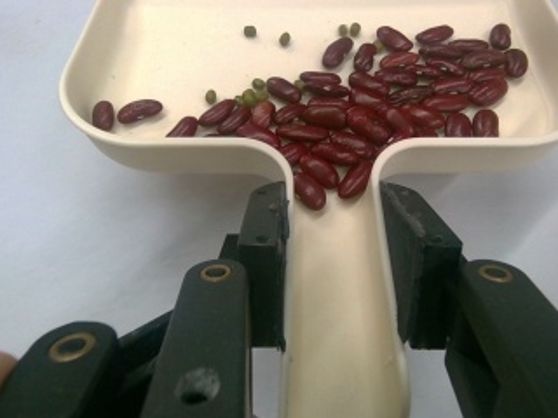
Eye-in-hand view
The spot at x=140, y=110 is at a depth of 127 millimetres.
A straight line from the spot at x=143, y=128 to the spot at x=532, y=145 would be 115 millimetres long.
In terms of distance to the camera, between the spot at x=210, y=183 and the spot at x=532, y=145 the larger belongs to the spot at x=210, y=183.
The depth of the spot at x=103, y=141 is 99 millimetres.
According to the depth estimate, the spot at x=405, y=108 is 116 millimetres from the camera.
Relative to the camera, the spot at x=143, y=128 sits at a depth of 128 millimetres.
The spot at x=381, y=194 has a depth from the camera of 90 millimetres.
